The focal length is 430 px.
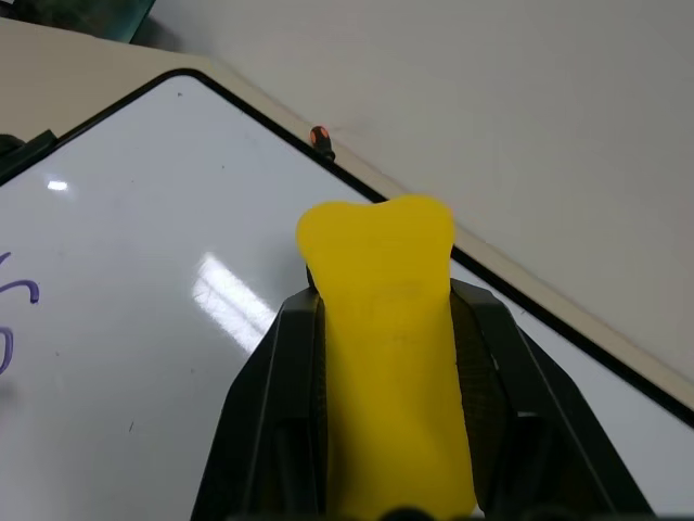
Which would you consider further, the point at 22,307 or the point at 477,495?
the point at 22,307

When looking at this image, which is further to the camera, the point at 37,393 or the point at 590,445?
the point at 37,393

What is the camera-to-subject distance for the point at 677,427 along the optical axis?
0.117m

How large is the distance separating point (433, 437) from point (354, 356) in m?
0.022

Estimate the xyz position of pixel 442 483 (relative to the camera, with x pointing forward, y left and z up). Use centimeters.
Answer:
(8.0, -1.9, -4.2)

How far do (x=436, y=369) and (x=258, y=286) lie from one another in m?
0.070

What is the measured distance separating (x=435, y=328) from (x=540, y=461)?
3.4 centimetres

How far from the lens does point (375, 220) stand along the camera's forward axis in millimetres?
101

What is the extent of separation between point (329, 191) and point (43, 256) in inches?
3.97

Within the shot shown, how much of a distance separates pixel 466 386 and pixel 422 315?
0.058 ft

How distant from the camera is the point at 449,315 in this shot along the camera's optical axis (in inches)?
3.66

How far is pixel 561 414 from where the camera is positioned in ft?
0.205

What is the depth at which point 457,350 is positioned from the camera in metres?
0.089

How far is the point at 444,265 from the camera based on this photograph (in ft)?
0.318

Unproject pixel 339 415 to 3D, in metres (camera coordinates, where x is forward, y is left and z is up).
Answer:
(0.087, 0.000, -0.032)

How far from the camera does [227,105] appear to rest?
16.7 centimetres

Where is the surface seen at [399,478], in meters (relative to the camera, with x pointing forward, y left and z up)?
(0.082, -0.011, -0.042)

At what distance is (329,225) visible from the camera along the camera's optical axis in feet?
0.330

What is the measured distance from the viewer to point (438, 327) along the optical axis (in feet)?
0.302

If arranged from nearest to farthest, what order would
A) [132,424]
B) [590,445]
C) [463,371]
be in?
1. [590,445]
2. [463,371]
3. [132,424]

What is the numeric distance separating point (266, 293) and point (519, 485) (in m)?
0.092

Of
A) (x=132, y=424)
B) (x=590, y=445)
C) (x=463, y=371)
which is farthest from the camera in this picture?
(x=132, y=424)
